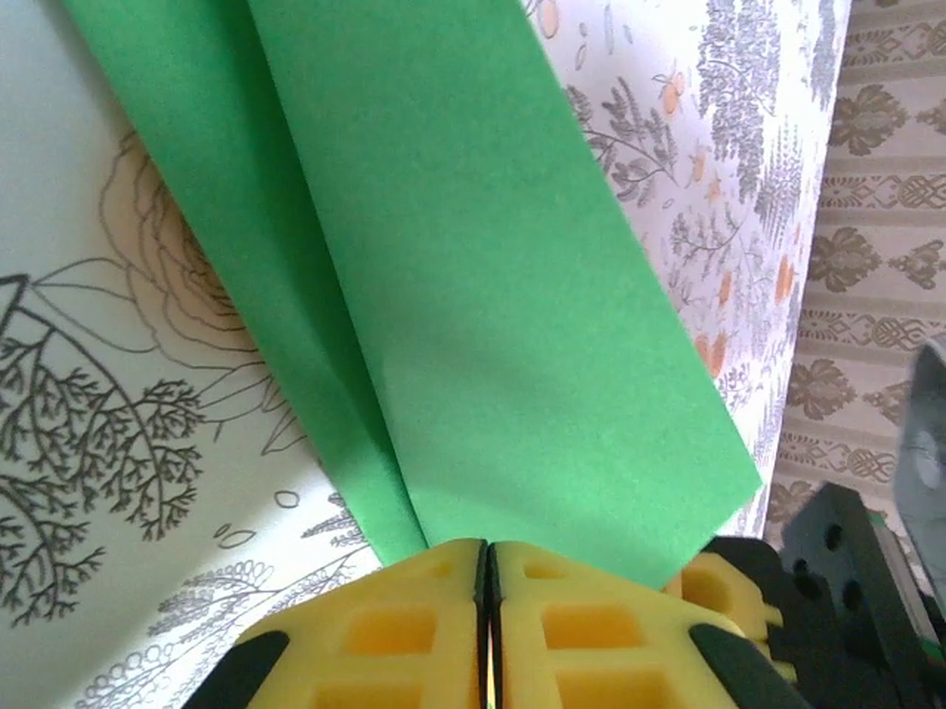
What translation of the gripper, in its own frame, lands the fingertips on the green paper near (556,420)?
=> My fingers reach the green paper near (556,420) once I move 0.4 inches right, 0.9 inches up and 0.4 inches forward.
